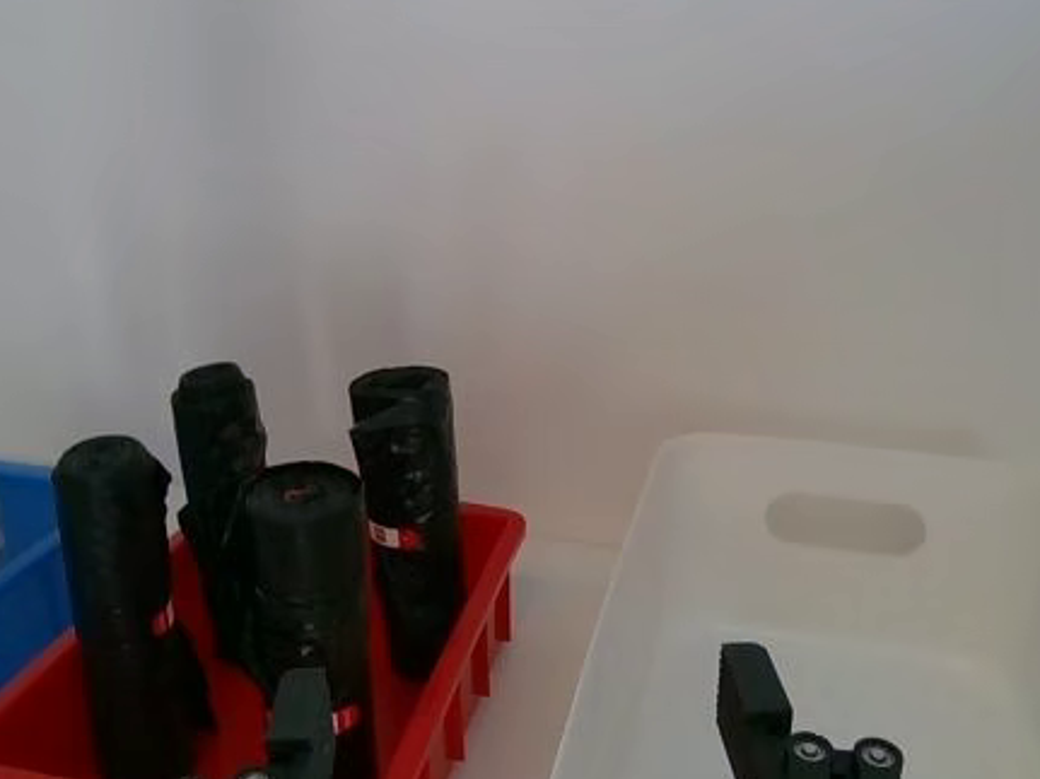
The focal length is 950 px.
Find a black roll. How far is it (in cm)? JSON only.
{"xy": [401, 406], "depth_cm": 42.5}
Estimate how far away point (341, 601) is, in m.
0.343
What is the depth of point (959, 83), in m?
0.461
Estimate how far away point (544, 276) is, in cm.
56.1
